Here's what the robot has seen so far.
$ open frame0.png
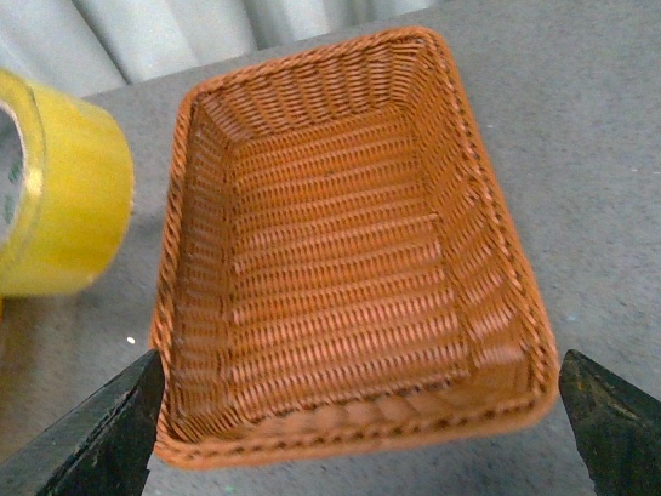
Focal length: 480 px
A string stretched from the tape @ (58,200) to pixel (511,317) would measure 10.0 inches.
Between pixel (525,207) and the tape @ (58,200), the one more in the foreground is the tape @ (58,200).
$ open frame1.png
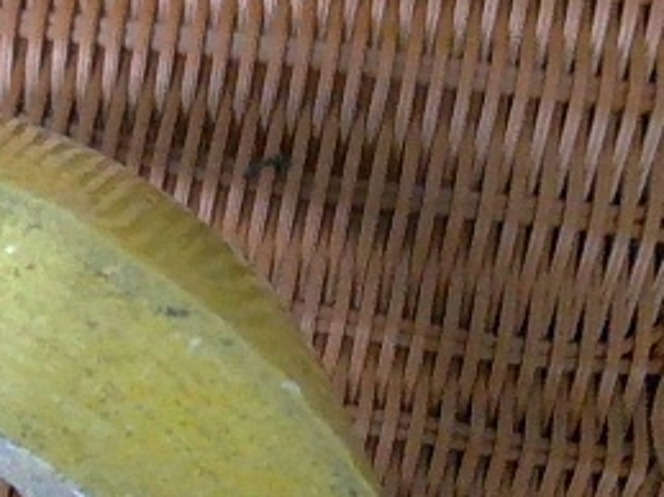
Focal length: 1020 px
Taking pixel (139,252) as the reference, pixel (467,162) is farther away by 5.3 inches.
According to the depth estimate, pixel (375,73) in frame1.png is 8.0 inches from the camera.
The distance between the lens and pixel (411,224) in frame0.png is 15.2 inches.
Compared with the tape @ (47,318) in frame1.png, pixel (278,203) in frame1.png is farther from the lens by 5.5 inches.
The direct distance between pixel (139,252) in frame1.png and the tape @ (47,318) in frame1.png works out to 0.3 inches.
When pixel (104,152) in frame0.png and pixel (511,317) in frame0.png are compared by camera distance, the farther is pixel (511,317) in frame0.png.
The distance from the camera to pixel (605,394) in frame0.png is 3.3 inches.
